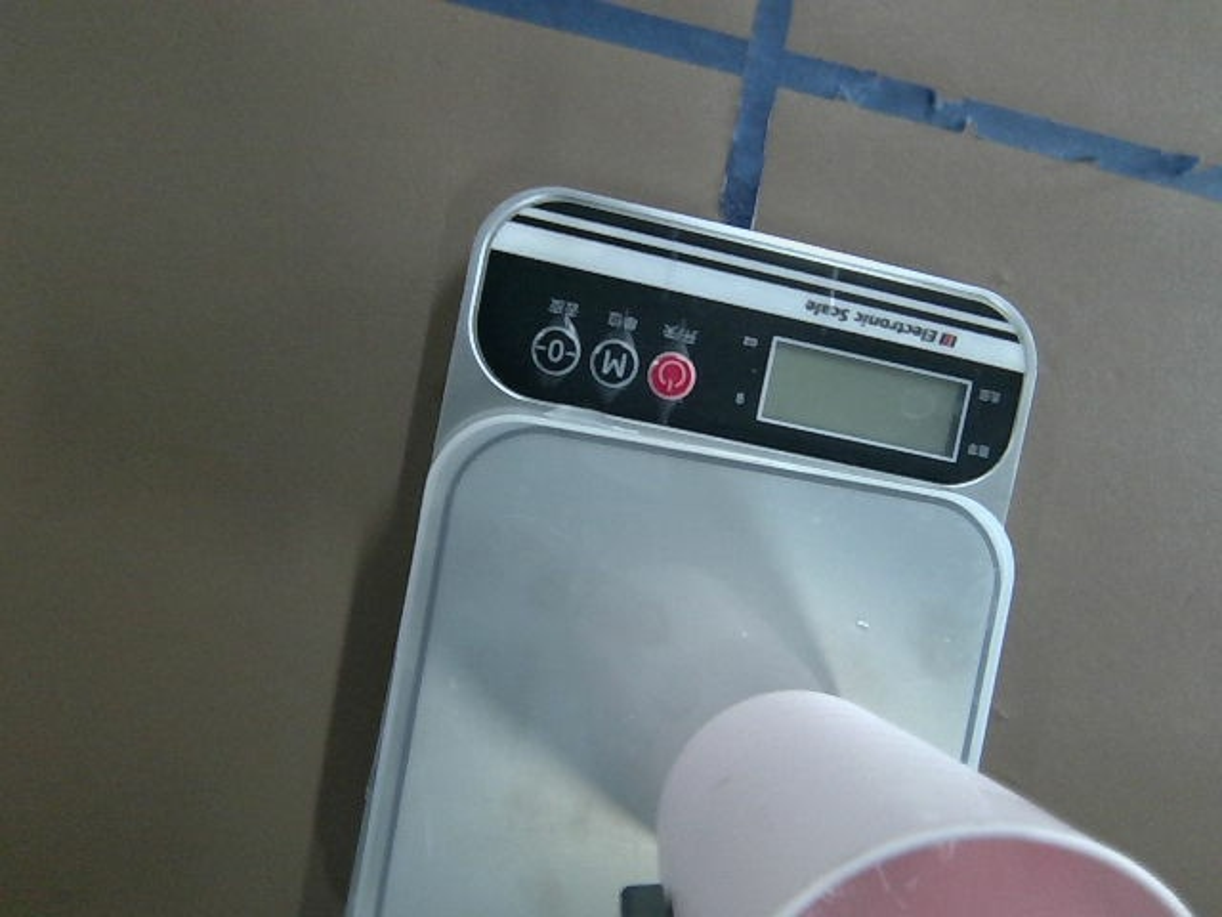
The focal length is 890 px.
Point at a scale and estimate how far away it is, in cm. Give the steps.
Position in the image: (722, 469)
Opposite edges: (416, 545), (998, 653)
Size in the image = sqrt((998 - 416)^2 + (653 - 545)^2) = 592 px
True size: about 14.4 cm
Depth = focal length * true size / size in the image = 890 * 14.4 / 592 = 21.6 cm
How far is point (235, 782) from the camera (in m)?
0.230
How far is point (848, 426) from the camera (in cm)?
22.6
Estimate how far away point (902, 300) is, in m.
0.225
